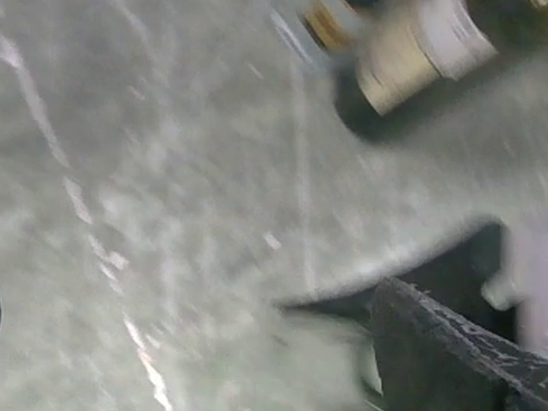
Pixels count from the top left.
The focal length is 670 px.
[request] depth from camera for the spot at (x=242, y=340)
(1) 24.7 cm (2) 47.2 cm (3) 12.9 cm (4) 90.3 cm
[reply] (2) 47.2 cm
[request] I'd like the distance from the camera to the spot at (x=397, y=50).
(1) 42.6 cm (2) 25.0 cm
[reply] (1) 42.6 cm
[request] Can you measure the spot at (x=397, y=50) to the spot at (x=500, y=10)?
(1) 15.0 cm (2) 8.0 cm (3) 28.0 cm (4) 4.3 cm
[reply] (2) 8.0 cm
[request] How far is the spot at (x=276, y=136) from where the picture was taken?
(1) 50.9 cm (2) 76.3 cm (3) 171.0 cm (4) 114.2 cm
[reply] (1) 50.9 cm
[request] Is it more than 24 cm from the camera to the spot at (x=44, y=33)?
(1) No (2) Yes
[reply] (2) Yes
